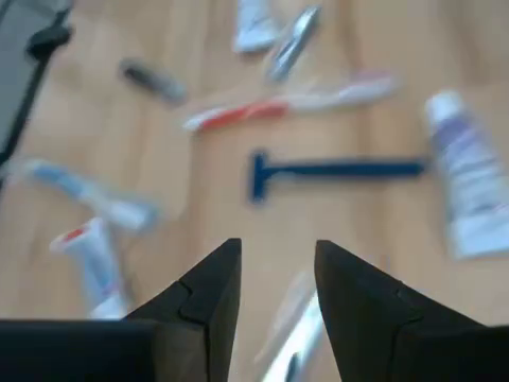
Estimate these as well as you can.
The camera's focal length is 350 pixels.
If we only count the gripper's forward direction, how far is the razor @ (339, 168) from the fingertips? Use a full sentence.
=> The approach depth from the fingertips to the razor @ (339, 168) is about 0.119 metres.
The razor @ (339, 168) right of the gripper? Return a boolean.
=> true
